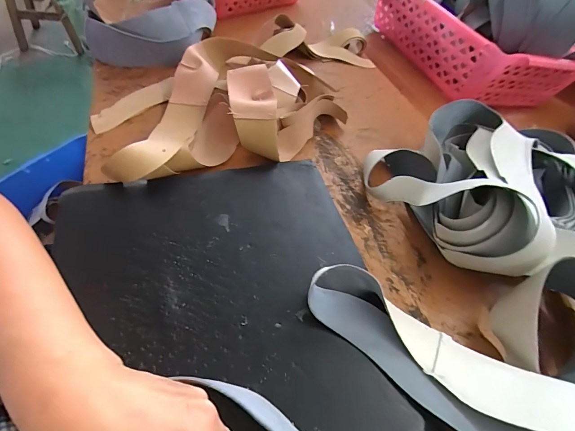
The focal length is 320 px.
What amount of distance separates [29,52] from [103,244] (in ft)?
6.128

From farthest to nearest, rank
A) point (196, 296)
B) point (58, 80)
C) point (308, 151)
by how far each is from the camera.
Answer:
point (58, 80)
point (308, 151)
point (196, 296)

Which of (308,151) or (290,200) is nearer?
(290,200)

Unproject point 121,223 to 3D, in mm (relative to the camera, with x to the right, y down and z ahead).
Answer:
(-184, 9, 358)

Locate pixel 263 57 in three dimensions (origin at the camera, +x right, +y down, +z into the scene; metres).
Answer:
(-0.040, -0.268, 0.551)

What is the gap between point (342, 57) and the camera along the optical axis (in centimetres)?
65.7

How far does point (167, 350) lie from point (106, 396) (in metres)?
0.102

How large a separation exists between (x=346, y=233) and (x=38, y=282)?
29.1 cm

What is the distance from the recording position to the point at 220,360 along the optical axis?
0.940 ft

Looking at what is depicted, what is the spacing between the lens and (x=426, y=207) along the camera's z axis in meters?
0.404

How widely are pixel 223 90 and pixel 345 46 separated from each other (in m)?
0.317

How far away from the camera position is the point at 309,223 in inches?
15.24

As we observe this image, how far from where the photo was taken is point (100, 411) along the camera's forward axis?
179mm

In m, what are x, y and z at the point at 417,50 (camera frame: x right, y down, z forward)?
(0.257, -0.327, 0.641)

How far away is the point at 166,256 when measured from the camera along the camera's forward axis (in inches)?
13.37

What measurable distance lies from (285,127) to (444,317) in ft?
1.018

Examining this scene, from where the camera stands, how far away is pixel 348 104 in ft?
1.885

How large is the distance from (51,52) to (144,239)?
1.816m

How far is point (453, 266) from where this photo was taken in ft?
1.304

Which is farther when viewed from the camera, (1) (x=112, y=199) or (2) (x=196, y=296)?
(1) (x=112, y=199)

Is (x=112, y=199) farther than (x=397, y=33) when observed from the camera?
No

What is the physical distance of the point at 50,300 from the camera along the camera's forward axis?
221mm

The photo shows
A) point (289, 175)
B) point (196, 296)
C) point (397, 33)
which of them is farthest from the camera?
point (397, 33)
